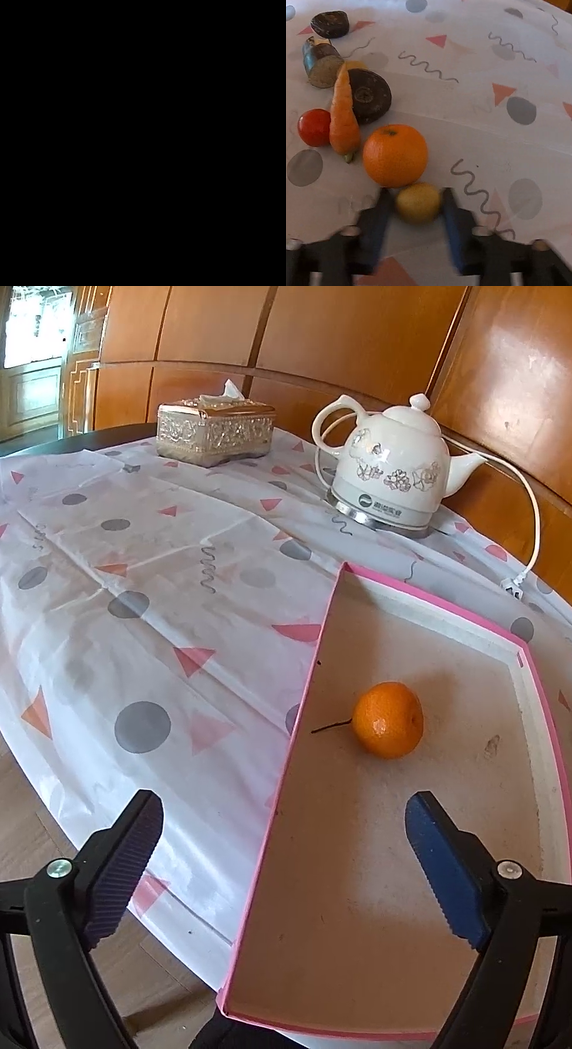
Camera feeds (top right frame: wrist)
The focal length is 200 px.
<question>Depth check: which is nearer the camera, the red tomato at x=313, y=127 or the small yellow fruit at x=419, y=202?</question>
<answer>The small yellow fruit, it seems.</answer>
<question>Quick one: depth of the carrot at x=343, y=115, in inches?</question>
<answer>Roughly 4.6 inches.</answer>
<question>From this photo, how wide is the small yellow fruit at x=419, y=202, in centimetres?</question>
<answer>About 2.5 centimetres.</answer>
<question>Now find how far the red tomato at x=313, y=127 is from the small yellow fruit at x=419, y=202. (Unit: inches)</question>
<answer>That's roughly 3.4 inches.</answer>
